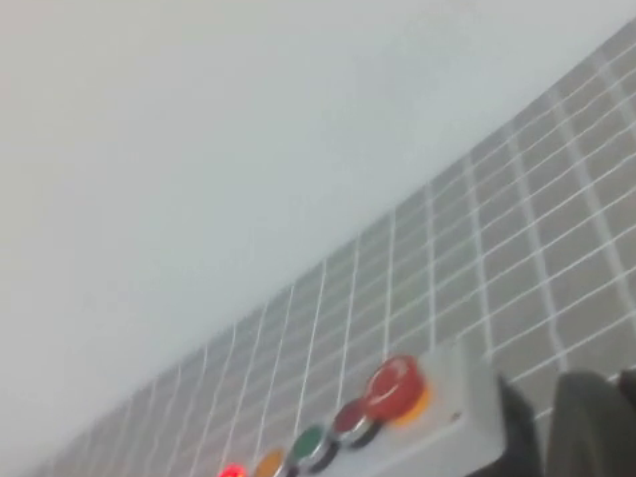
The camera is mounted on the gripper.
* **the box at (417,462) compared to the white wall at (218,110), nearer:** box
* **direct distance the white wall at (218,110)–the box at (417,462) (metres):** 0.429
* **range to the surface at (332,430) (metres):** 0.448
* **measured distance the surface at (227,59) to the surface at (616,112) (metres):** 0.324
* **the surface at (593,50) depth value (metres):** 0.705
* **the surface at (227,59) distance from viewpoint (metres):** 0.718
